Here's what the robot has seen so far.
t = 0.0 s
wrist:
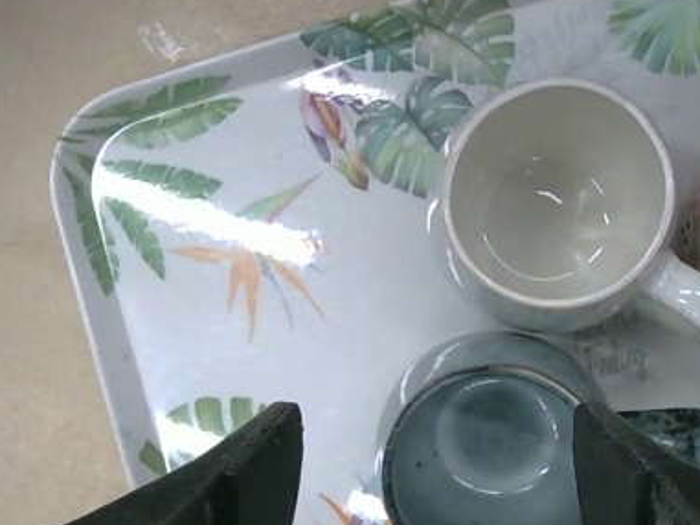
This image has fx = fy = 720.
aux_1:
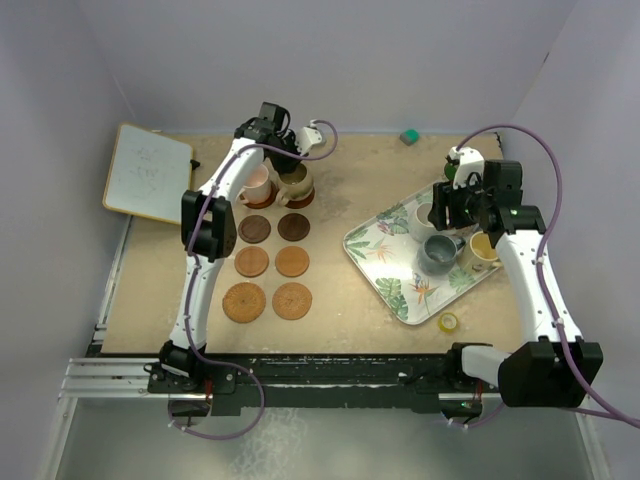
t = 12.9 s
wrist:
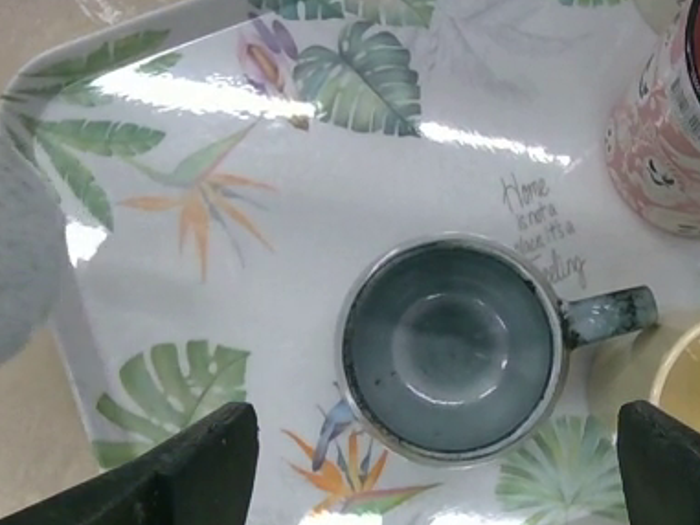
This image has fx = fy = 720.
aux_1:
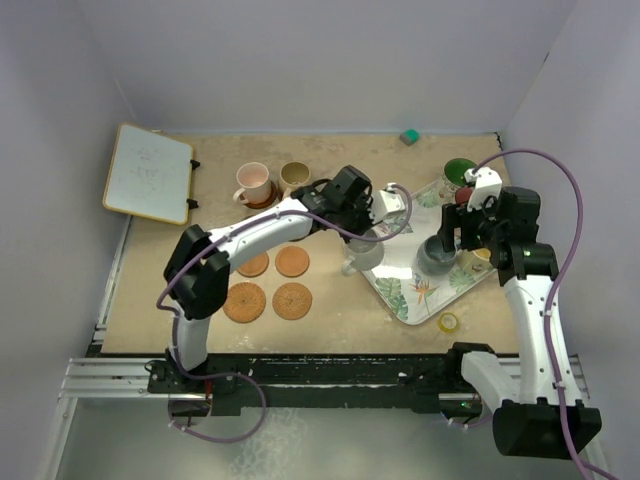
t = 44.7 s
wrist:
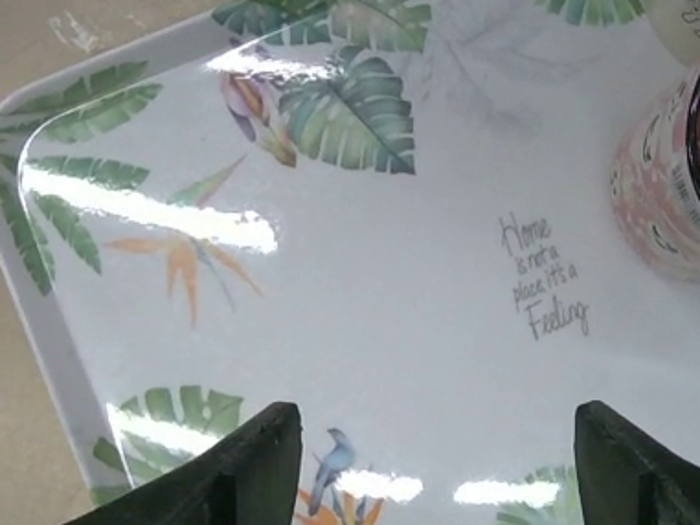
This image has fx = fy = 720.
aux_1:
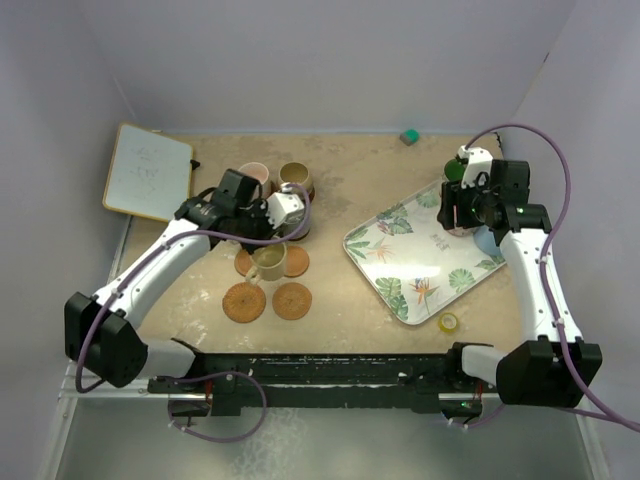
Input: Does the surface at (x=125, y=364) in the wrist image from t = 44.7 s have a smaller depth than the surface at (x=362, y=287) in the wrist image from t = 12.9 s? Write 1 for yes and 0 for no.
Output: 0
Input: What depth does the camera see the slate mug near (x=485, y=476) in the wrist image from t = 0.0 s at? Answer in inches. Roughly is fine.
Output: 12 in.
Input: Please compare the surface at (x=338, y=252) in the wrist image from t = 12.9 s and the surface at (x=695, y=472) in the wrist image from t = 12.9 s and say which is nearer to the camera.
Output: The surface at (x=695, y=472) in the wrist image from t = 12.9 s.
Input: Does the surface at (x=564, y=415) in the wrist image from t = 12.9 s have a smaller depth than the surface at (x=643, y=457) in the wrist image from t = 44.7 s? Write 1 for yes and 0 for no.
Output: 0
